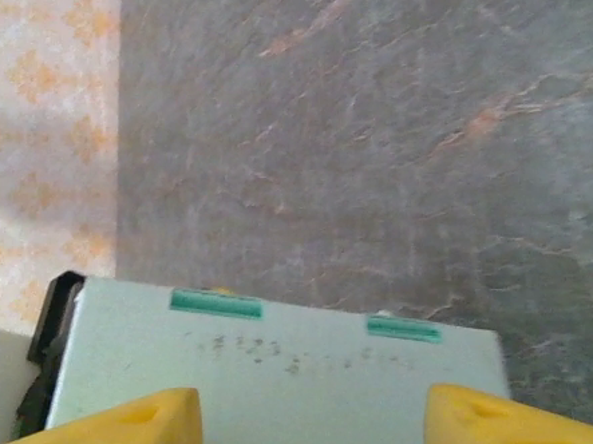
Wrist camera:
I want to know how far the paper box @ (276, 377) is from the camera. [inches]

roughly 4.2 in

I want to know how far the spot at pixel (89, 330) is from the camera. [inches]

roughly 4.0 in

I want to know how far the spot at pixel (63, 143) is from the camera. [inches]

roughly 25.7 in

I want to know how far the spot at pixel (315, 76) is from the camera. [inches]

roughly 11.5 in

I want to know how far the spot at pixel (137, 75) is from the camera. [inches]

roughly 22.7 in

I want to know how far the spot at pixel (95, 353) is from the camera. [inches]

roughly 3.9 in

